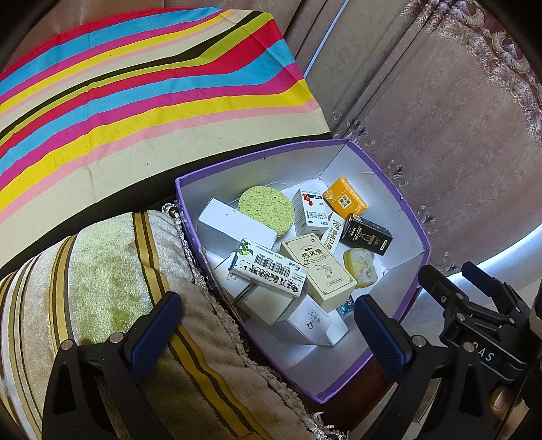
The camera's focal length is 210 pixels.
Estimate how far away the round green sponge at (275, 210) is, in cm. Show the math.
Actual size ≈ 7.7 cm
Edge pixels: (244, 192), (293, 221)
Apparent size = √((293 - 244)² + (221 - 192)²) = 57 px
Distance from the camera = focal length · actual size / apparent size = 210 · 7.7 / 57 = 28.4 cm
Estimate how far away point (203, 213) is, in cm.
22.1
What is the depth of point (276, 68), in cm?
31.5
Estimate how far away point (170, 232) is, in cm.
15.7
